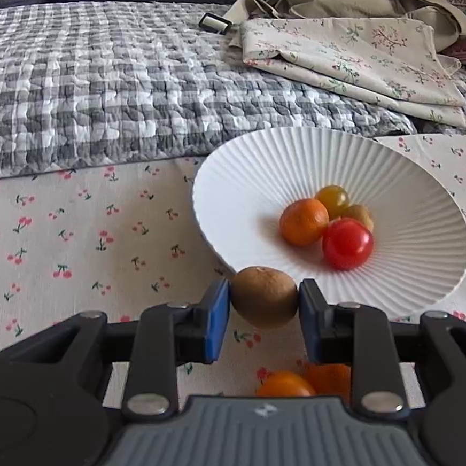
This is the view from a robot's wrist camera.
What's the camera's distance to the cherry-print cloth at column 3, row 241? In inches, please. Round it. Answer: Somewhere near 10 inches.
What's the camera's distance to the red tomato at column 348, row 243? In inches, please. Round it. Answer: Somewhere near 11 inches.
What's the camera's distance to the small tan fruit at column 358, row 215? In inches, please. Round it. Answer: Somewhere near 12 inches.
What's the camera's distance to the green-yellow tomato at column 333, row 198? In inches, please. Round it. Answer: Somewhere near 12 inches.
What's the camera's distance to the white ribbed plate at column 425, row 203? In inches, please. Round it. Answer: Somewhere near 13 inches.
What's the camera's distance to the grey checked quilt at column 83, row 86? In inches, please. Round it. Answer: Somewhere near 14 inches.
